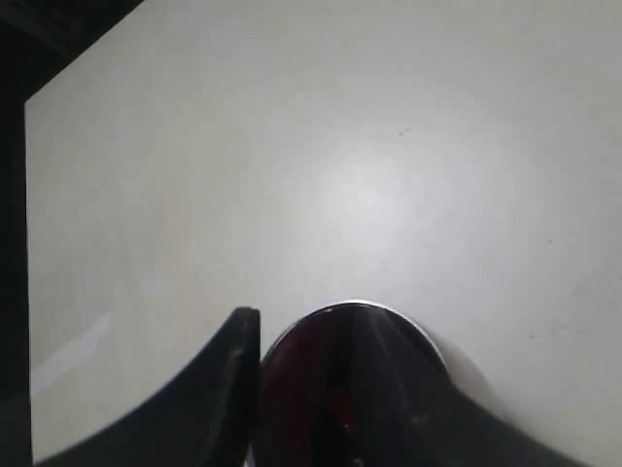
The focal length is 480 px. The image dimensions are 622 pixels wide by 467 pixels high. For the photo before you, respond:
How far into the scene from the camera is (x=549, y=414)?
0.180 metres

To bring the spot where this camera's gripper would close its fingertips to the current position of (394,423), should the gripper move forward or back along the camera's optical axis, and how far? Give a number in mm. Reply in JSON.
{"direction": "back", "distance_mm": 46}

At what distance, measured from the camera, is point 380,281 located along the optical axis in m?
0.241

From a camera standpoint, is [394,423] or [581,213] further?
[581,213]

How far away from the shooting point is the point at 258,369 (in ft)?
0.363

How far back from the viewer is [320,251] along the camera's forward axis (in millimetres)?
268

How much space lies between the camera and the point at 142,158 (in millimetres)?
406

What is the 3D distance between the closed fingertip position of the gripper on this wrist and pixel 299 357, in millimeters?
49

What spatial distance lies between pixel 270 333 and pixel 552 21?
23.2 centimetres

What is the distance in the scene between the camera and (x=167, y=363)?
0.281 meters

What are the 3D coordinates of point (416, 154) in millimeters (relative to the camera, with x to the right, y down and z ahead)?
(60, -33, 269)

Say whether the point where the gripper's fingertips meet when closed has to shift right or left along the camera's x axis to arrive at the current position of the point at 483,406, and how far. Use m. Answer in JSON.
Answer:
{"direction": "right", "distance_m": 0.070}

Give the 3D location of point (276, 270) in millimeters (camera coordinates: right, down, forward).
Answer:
(-19, 33, 276)

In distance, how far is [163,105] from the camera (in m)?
0.432

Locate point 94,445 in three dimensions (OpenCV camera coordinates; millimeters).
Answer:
(-28, 30, 63)

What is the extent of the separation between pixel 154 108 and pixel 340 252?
0.266 m

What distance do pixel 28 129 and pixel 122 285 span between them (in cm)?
32.7

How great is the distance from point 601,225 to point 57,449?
0.316 meters

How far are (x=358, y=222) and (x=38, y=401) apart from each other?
24.2cm

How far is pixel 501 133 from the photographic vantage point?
0.818ft

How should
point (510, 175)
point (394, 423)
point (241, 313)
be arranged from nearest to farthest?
point (394, 423), point (241, 313), point (510, 175)

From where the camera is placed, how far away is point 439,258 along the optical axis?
0.231 meters

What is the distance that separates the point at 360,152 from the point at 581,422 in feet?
0.574

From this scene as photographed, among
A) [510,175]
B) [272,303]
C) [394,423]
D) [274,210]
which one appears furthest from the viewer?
[274,210]

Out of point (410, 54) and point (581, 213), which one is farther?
point (410, 54)

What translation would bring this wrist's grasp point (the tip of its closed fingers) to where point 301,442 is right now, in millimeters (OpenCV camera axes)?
(-2, 45, 43)

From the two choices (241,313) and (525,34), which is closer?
(241,313)
